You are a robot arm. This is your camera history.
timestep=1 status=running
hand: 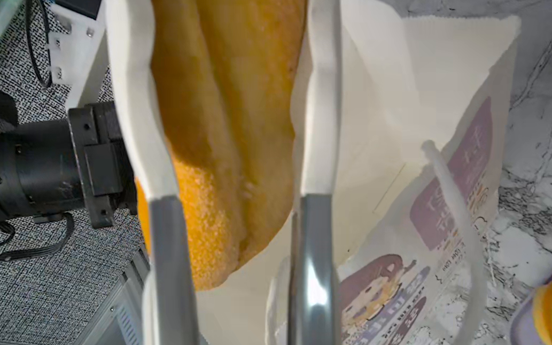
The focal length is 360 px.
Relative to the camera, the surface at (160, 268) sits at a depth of six centimetres.
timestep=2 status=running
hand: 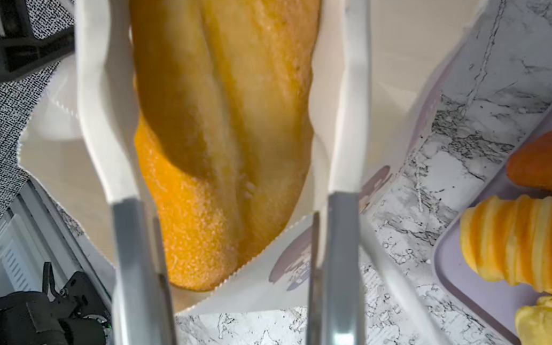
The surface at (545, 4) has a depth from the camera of thirty-nine centimetres.
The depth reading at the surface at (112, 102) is seven centimetres.
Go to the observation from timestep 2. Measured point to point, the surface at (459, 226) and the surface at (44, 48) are thirty-four centimetres apart.
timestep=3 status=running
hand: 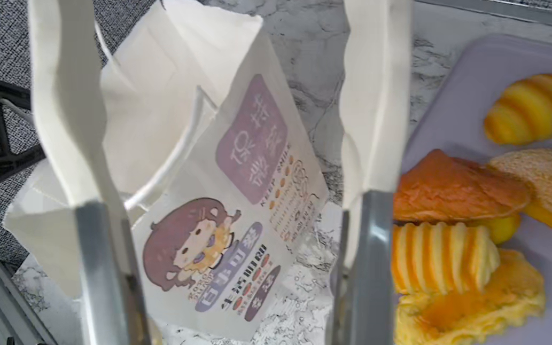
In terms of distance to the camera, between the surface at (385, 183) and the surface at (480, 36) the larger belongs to the surface at (480, 36).
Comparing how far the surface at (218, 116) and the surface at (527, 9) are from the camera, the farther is the surface at (527, 9).
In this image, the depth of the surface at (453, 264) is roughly thirty-two centimetres.
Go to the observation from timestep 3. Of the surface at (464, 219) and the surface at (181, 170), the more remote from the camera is the surface at (464, 219).
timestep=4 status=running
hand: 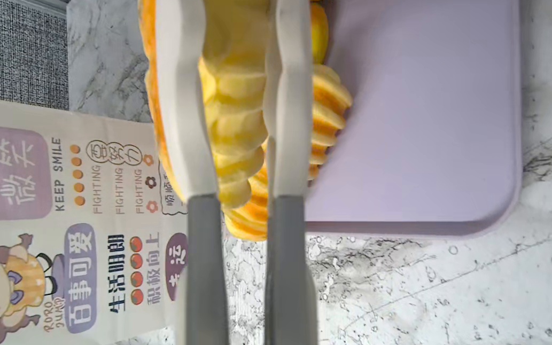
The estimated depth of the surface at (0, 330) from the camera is twenty-five centimetres.
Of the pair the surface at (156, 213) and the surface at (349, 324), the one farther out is the surface at (156, 213).
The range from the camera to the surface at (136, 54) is fifty-five centimetres.
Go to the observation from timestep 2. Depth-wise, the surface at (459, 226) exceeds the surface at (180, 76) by twenty-four centimetres.
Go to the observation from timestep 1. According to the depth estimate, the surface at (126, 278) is seventy centimetres from the camera.
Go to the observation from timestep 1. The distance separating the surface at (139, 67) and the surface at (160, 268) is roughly four centimetres.
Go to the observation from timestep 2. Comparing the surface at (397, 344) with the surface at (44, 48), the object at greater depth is the surface at (397, 344).
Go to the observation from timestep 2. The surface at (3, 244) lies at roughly fifty-six centimetres from the camera.
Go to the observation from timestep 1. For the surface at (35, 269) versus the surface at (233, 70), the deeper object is the surface at (35, 269).
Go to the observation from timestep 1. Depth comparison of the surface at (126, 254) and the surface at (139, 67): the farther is the surface at (126, 254).
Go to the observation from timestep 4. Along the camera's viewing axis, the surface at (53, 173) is thirty centimetres out.
